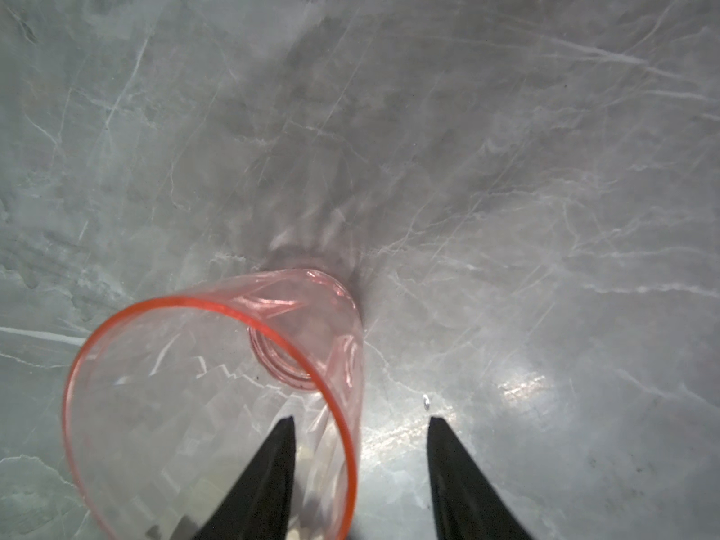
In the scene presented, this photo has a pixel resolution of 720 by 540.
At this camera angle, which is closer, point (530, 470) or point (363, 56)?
point (363, 56)

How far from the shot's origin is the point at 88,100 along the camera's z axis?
163 millimetres

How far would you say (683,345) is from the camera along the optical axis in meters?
0.144

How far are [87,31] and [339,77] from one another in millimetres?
140

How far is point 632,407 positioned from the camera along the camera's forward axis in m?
0.152

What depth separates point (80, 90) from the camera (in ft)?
0.534

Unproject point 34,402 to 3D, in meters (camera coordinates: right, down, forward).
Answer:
(-0.221, 0.084, 0.207)

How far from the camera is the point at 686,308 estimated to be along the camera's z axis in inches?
5.53

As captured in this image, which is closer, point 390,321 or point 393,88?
point 393,88

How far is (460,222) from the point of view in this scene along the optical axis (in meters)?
0.148

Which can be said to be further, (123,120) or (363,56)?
(123,120)

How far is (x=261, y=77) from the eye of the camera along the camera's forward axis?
14.8cm

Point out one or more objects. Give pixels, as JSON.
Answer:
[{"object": "pink glass", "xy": [187, 374]}]

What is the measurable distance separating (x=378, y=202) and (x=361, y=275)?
3.6 cm

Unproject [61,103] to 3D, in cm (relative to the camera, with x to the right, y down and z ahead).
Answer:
(-16.7, -8.7, 16.6)

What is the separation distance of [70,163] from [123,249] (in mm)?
54

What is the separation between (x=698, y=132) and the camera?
0.127 meters

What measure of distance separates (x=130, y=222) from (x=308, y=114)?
119 mm
